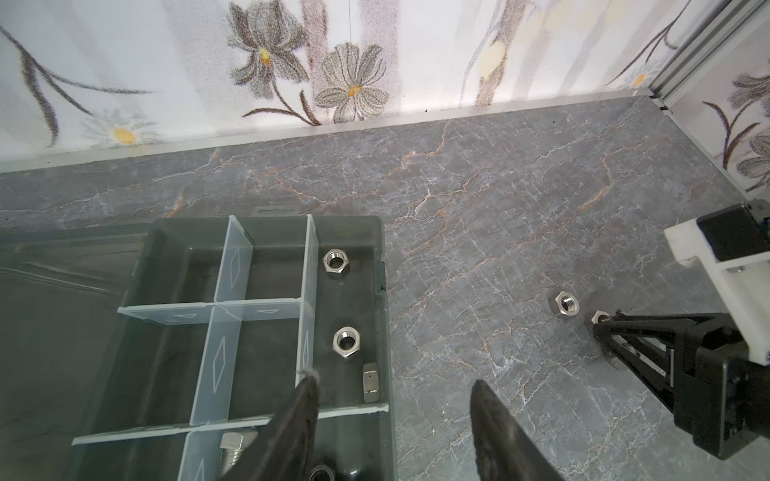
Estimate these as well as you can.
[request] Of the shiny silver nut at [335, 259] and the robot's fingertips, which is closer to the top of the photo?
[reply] the shiny silver nut at [335, 259]
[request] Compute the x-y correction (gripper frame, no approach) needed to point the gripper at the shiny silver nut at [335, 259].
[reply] left by 5.7 centimetres, then down by 5.5 centimetres
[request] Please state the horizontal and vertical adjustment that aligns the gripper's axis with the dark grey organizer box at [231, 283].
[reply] left by 13.1 centimetres, then down by 4.2 centimetres
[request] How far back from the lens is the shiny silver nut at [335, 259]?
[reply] approximately 27.4 centimetres
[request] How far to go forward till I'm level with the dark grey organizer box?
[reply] approximately 11.8 centimetres
